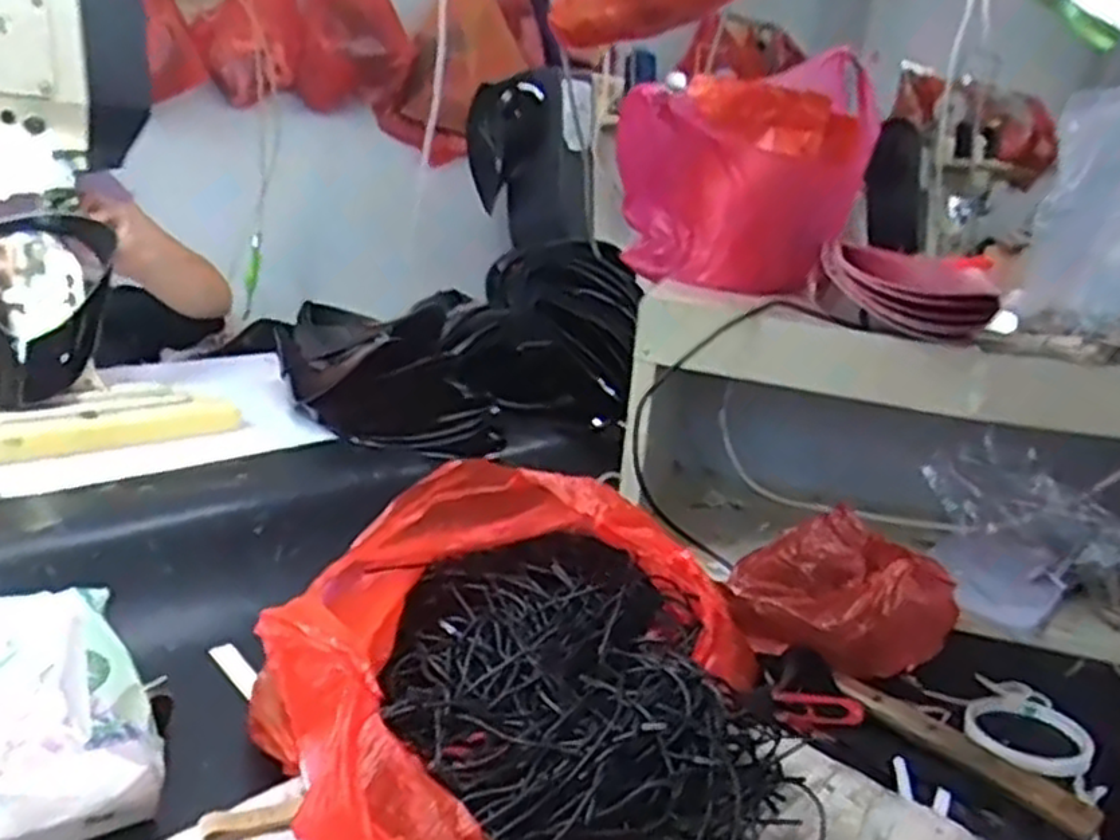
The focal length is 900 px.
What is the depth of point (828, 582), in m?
0.73
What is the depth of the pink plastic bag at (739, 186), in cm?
95.5
